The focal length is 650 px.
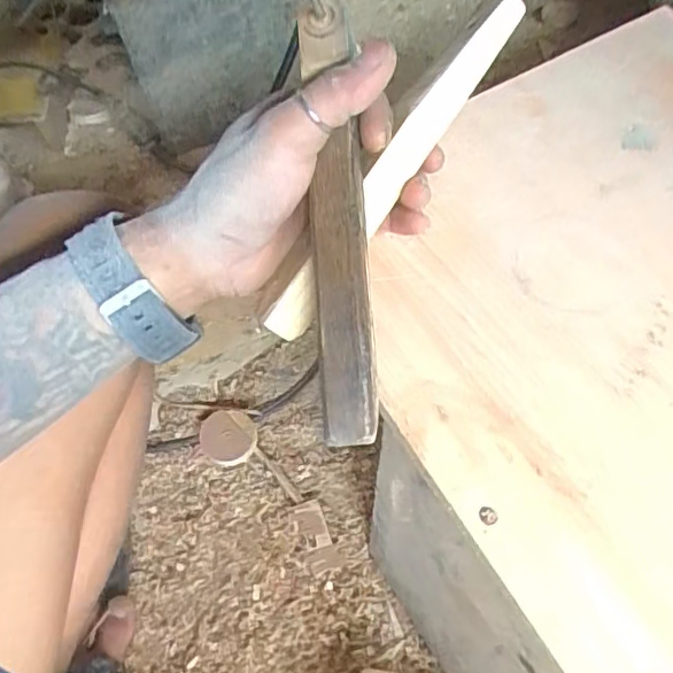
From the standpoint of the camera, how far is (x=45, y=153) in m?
0.94

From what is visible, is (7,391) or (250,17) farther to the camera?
(250,17)

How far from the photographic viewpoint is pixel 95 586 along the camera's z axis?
39.3 cm

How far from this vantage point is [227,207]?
26.3cm

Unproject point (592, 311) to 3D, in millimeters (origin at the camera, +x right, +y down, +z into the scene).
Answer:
(119, -12, 304)

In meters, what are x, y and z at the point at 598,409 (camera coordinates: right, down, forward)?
(0.112, 0.031, 0.280)

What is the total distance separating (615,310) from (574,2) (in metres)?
0.92

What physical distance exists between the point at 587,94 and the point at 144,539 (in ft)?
1.63

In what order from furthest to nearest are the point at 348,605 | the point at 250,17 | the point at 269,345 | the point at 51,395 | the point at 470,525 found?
the point at 250,17, the point at 269,345, the point at 348,605, the point at 51,395, the point at 470,525

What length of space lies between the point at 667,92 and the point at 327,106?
233mm

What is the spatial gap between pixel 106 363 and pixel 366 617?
1.110 ft

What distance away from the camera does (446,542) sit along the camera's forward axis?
1.002 ft

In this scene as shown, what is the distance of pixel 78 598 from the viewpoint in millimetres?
379

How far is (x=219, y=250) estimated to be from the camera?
27.8 centimetres

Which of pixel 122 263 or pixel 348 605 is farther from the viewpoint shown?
pixel 348 605

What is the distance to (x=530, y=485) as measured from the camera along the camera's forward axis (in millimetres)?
266

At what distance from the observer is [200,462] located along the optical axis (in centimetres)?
60.9

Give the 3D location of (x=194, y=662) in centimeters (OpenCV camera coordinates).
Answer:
(-11.2, 25.8, 51.9)

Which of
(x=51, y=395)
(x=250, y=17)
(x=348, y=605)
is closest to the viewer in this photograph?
(x=51, y=395)

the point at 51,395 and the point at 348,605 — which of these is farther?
the point at 348,605

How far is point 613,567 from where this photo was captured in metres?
0.25

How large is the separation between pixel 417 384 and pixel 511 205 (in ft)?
0.38

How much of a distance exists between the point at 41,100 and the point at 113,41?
0.26 m
